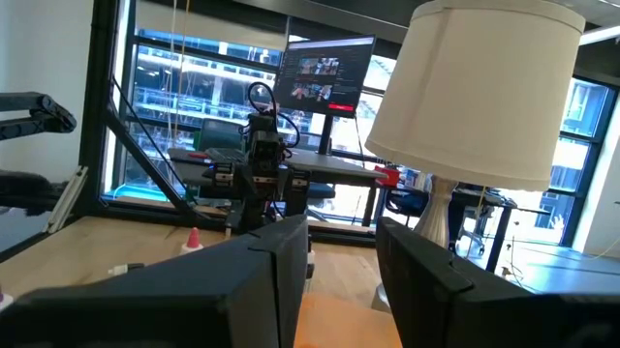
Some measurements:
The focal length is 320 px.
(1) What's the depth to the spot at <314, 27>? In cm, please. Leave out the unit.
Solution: 325.1
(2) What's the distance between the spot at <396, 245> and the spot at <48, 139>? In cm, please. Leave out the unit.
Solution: 370.8
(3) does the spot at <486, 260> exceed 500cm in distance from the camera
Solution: Nope.
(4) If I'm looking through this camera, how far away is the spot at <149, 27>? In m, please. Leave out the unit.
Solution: 3.121
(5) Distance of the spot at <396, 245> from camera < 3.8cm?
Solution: Nope.
